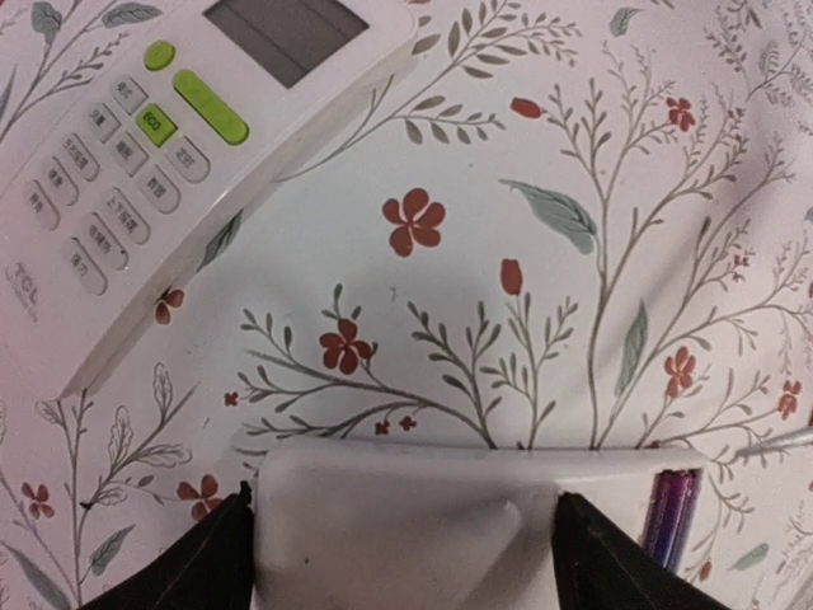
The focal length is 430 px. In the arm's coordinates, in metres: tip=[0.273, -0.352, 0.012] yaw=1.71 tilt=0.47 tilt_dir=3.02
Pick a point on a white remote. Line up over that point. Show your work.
White remote: at (233, 88)
Where the gripper would land: (404, 519)
Gap right in the picture ≈ -0.039 m
Gap up in the picture ≈ 0.101 m
Picture right, in the arm's axes = (cos(yaw), sin(yaw)) = (cos(1.71), sin(1.71)) = (-0.139, 0.990)
Picture up, in the arm's axes = (-sin(yaw), cos(yaw)) = (-0.990, -0.139)
Move = gap right × picture right + gap up × picture up = -0.039 × (-0.139, 0.990) + 0.101 × (-0.990, -0.139) = (-0.095, -0.053) m
Goal = tip + move = (0.273, -0.352) + (-0.095, -0.053) = (0.178, -0.405) m
Length of the move = √((-0.095)² + (-0.053)²) = 0.109 m
Lined up before moving (within 0.02 m)? 0.109 ≥ 0.02, so no
